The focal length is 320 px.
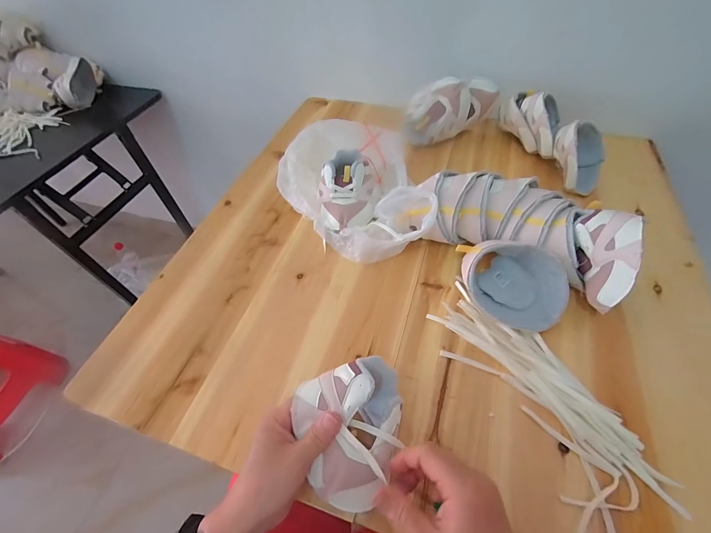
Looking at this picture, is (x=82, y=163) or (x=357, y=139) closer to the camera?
(x=357, y=139)

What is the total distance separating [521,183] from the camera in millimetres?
457

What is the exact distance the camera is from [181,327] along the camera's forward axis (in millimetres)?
450

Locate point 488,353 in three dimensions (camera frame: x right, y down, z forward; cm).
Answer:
(16.3, 10.6, 39.7)

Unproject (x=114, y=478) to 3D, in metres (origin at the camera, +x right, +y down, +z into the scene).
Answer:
(-0.727, 0.639, 0.974)

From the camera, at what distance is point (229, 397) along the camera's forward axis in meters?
0.391

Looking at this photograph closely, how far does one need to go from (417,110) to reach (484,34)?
0.916 m

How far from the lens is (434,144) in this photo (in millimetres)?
671

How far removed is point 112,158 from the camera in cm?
101.0

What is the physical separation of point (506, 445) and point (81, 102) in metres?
1.311

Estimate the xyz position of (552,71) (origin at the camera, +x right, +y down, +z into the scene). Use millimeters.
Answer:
(696, -689, 1141)

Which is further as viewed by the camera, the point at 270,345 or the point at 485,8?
the point at 485,8

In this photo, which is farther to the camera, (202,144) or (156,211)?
(202,144)

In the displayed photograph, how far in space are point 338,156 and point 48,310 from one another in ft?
5.307

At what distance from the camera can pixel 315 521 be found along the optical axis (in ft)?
1.506

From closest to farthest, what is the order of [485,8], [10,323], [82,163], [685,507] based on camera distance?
[685,507], [82,163], [485,8], [10,323]

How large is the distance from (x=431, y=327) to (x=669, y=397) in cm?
27.0

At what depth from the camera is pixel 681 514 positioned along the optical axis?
29.7 centimetres

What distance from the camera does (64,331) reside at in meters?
1.441

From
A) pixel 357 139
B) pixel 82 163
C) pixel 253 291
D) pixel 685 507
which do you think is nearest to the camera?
pixel 685 507

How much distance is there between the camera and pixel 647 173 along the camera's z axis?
58.6 cm

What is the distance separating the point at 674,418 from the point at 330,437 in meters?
0.374

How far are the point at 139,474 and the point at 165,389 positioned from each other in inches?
34.22
